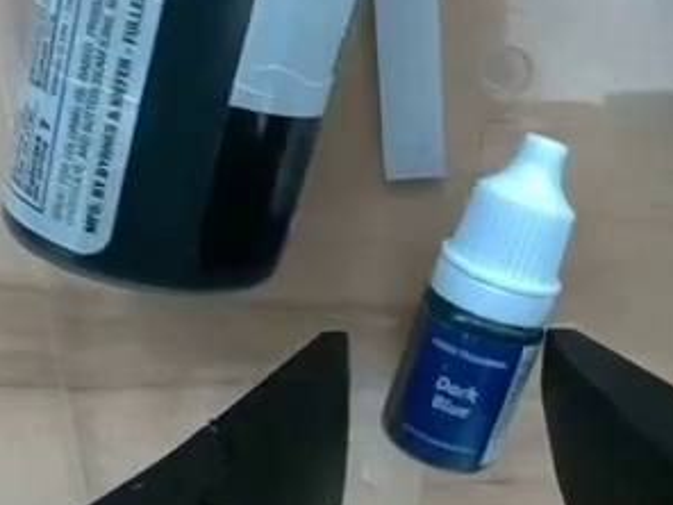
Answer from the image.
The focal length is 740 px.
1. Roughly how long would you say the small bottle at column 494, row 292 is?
0.048 m.
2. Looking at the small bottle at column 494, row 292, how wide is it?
0.016 m.
